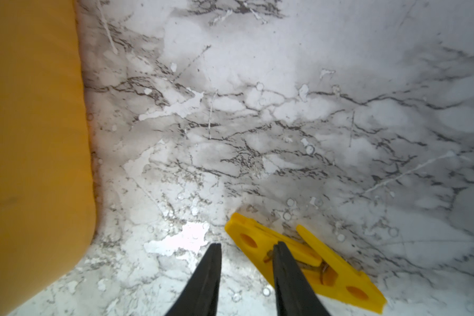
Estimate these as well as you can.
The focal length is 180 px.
In this camera frame, the fingers aim at the box at 41,137 once they move up.
The axial distance from the jaws to the box at 41,137 is 2.1cm.
